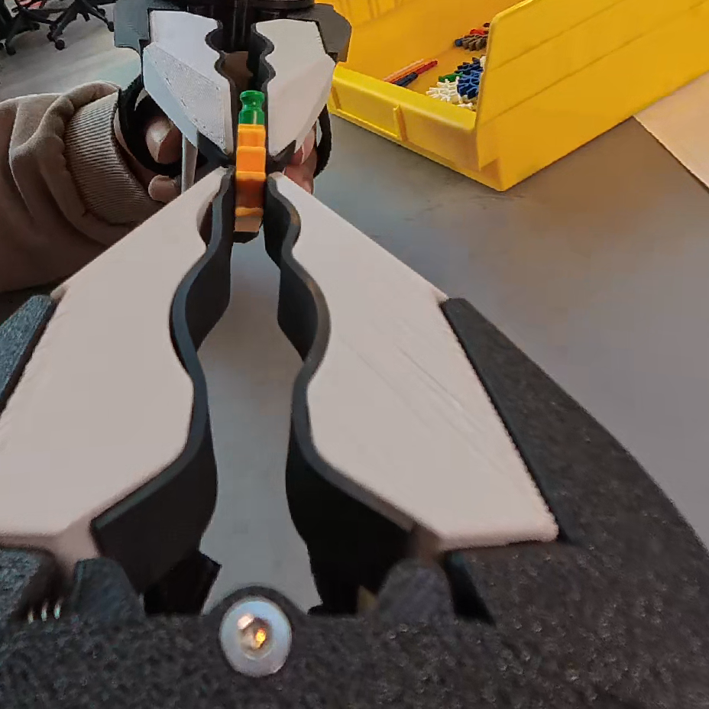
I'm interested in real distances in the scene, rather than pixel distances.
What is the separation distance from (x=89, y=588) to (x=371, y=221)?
1.026ft

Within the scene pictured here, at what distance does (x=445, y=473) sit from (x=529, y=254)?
0.822ft

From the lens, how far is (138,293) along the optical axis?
9.2 cm

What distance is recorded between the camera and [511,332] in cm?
27.7

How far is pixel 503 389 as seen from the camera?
87mm

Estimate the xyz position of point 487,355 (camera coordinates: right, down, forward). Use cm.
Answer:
(1.8, -0.1, 9.1)

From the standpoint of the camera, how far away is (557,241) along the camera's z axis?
1.016 feet

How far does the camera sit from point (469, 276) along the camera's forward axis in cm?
30.6

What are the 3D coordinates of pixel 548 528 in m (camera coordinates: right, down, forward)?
(0.019, 0.017, 0.073)

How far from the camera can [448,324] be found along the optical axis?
9.5 cm

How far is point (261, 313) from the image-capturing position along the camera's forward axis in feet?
1.045

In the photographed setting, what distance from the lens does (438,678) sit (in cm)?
5.7

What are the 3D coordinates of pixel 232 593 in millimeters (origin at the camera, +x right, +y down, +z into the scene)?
(-43, 77, 221)

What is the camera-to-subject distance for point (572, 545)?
72 millimetres
